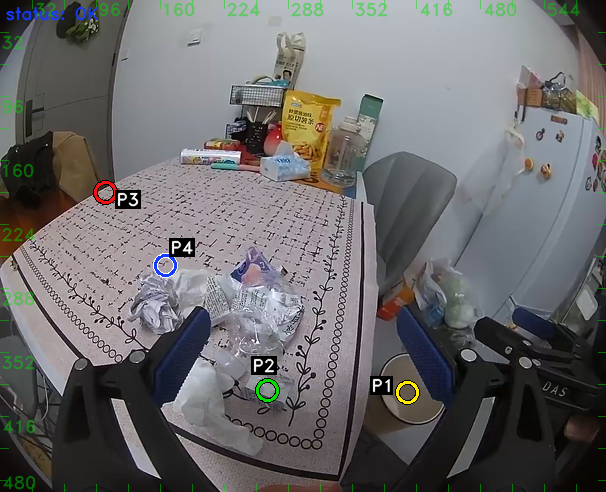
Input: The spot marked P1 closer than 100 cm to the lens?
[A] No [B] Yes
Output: [B] Yes
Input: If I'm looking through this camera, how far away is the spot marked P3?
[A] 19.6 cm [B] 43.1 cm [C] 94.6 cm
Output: [B] 43.1 cm
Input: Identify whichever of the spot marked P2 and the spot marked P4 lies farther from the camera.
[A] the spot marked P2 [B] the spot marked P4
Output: [B] the spot marked P4
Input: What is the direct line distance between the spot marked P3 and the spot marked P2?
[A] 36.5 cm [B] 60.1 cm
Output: [B] 60.1 cm
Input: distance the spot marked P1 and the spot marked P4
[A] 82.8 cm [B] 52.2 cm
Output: [A] 82.8 cm
